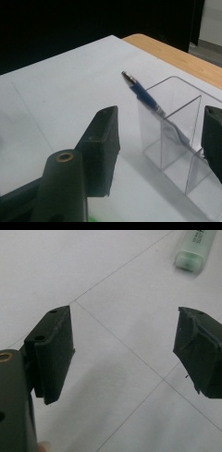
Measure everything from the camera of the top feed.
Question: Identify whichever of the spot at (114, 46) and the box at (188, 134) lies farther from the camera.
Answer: The spot at (114, 46).

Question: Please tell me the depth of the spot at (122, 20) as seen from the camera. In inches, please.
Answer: 49.8 inches.

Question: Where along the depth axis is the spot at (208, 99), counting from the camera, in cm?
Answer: 20.2 centimeters.

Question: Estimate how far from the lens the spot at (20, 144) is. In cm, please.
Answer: 33.4 centimeters.

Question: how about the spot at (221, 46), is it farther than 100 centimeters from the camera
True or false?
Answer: True.

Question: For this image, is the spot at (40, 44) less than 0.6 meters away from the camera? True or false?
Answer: False.

